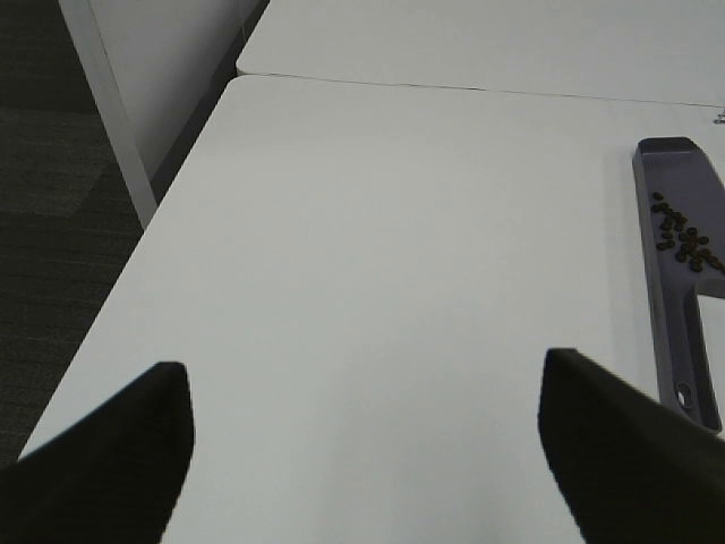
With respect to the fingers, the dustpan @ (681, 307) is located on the right.
